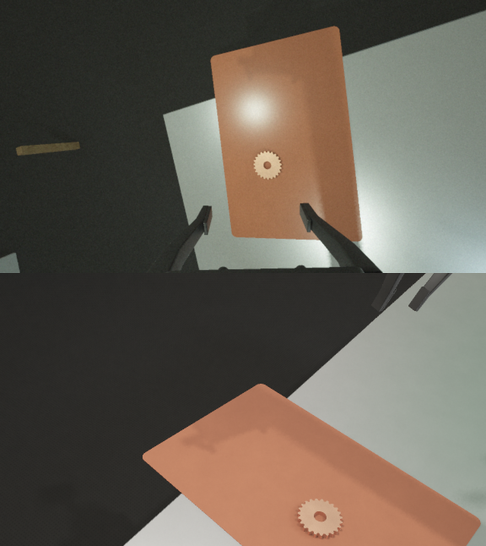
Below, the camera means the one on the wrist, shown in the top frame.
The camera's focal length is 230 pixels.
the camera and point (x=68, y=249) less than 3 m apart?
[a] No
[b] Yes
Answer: b
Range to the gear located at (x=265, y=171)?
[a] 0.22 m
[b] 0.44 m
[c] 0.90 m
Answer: b
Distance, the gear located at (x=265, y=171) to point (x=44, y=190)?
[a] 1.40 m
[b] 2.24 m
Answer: b
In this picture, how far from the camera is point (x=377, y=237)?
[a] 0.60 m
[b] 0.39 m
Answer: b
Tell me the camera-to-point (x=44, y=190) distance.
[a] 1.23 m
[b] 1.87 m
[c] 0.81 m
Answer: b
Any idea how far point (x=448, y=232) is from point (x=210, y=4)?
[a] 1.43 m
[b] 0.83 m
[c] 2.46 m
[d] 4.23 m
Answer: a
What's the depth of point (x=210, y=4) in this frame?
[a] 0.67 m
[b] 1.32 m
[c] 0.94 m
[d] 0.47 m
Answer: b
